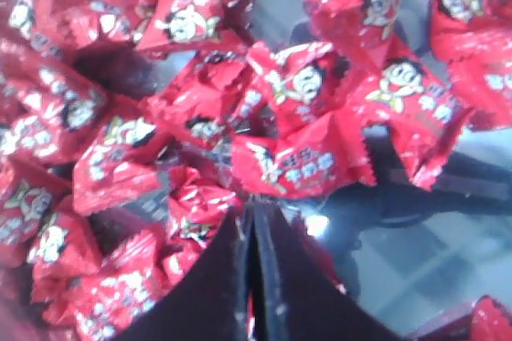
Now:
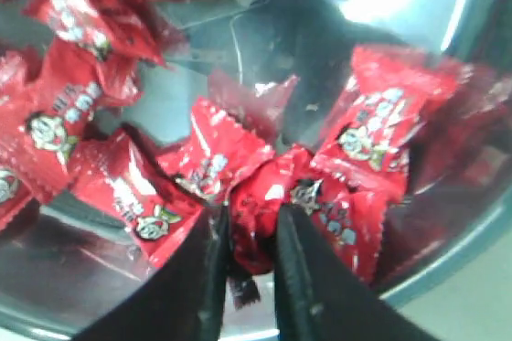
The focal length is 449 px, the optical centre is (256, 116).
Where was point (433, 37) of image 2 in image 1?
out of view
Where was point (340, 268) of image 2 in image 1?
on the gripper
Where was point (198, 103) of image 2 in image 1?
hidden
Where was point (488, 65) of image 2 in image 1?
out of view
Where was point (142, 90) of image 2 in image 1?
hidden
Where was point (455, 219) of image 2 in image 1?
out of view
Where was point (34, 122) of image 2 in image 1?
hidden
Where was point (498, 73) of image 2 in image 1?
out of view
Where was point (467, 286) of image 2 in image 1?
out of view
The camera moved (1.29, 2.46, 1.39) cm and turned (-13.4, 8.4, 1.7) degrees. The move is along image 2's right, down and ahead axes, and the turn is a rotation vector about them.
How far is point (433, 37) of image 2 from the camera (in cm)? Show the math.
Same point in image 1: out of view, so can't triangulate
Depth by eye ≈ 13.2 cm
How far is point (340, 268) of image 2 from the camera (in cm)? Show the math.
Same point in image 1: it moves with the camera, so can't triangulate
Depth by eye ≈ 8.5 cm
